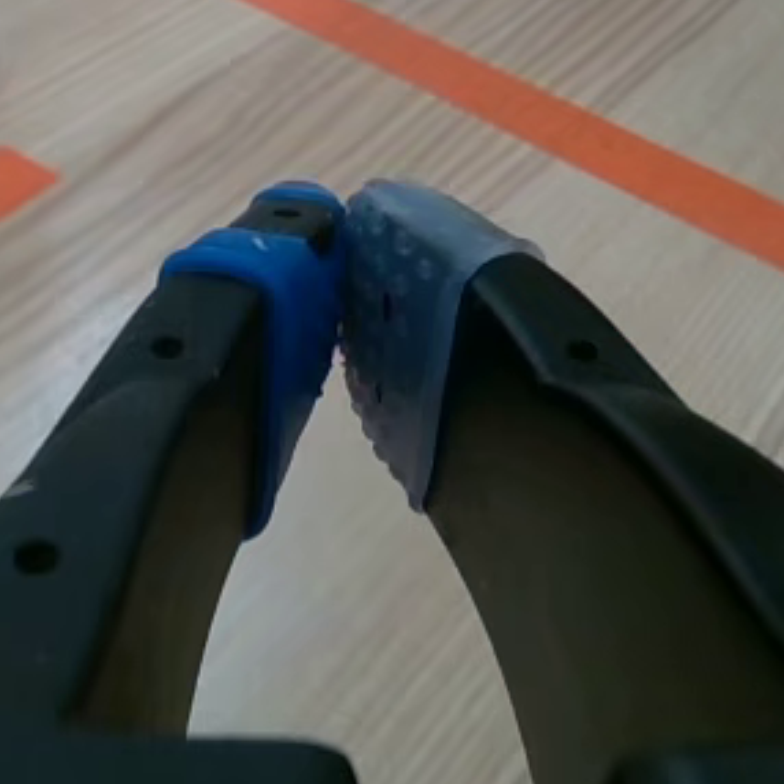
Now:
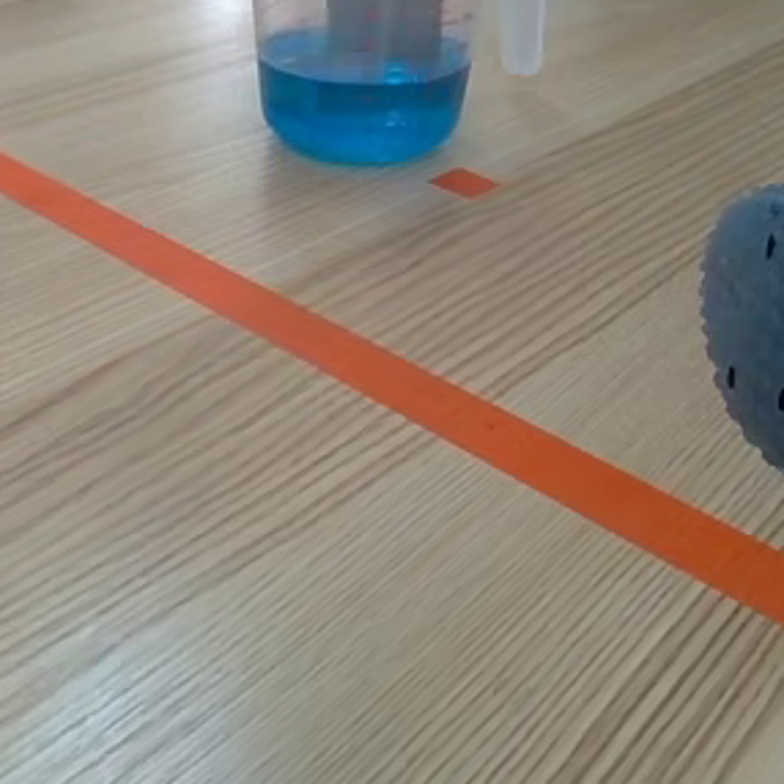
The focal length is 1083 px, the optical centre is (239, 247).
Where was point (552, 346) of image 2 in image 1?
[657, 52]
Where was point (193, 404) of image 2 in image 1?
[291, 130]
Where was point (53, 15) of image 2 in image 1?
out of view
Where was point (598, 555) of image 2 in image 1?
[734, 275]
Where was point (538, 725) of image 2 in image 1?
hidden
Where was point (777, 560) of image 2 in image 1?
out of view
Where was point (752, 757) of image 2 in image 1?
out of view
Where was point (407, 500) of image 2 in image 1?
[532, 226]
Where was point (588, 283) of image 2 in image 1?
out of view
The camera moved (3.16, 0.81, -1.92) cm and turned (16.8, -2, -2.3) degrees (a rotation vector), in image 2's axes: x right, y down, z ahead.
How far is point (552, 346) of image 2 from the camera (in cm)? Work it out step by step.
Match in image 1: (657, 52)
Lens distortion: small
Corrected for the turn = (657, 52) rotated by (-16.8, 2, 2.3) degrees = (699, 389)
Shift in x = 699 − 552 = 147 px
Pixels from centre = 699 − 239 = 460 px
Depth = (focal length × move right − pixels from centre × move ahead) / shift = (1083 × 3.16 − 460 × (-1.92)) / 147 = (3422.28 − (-883.2)) / 147 = 4305.48 / 147 = 29.3 cm
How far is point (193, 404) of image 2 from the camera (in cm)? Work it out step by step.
Match in image 1: (291, 130)
Lens distortion: small
Corrected for the turn = (291, 130) rotated by (-16.8, 2, 2.3) degrees = (328, 453)
Shift in x = 328 − 193 = 135 px
Pixels from centre = 328 − 239 = 89 px
Depth = (focal length × move right − pixels from centre × move ahead) / shift = (1083 × 3.16 − 89 × (-1.92)) / 135 = (3422.28 − (-170.88)) / 135 = 3593.16 / 135 = 26.6 cm
